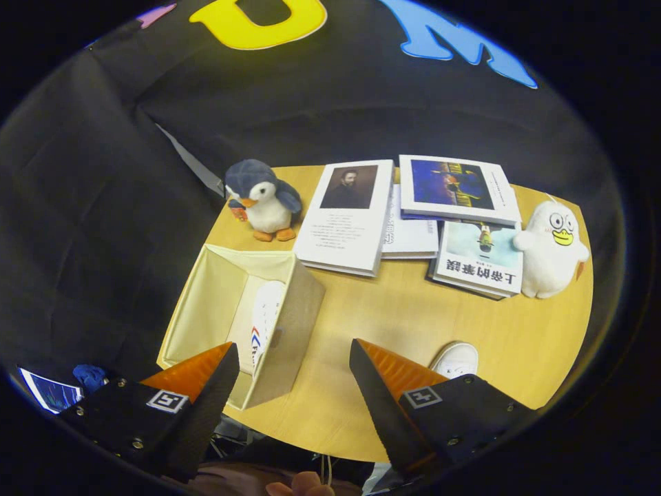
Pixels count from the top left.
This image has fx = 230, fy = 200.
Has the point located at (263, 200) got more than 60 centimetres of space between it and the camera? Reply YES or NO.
NO
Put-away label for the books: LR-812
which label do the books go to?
LR-812
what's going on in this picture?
A two-fingered gripper faces a wooden table holding books, two plush toys, a beige box and a white shoe-like item against a dark cloth backdrop.
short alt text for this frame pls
Gripper over a cluttered tabletop
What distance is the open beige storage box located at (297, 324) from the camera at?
around 32.3 centimetres
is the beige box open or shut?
It's open at the top.
